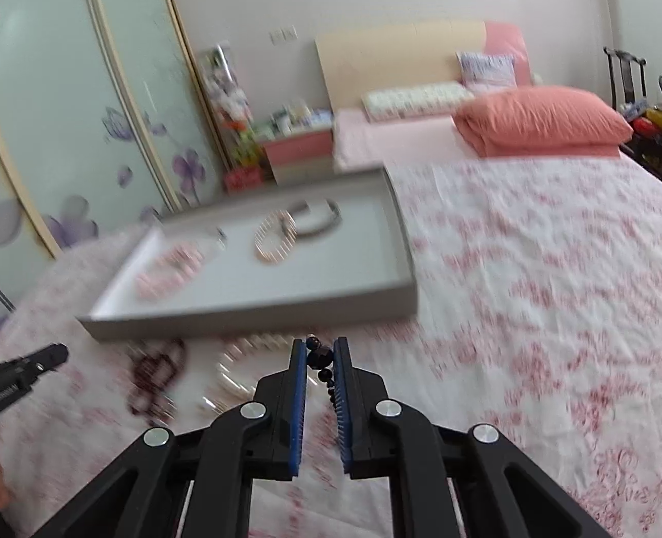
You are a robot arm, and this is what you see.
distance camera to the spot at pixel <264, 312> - 21.2 cm.
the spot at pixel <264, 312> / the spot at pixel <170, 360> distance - 9.9 cm.
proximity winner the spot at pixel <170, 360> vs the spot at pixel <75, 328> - The spot at pixel <170, 360>.
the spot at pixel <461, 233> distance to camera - 27.6 cm.
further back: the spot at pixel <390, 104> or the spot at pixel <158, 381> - The spot at pixel <390, 104>.
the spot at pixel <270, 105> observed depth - 202.2 cm.
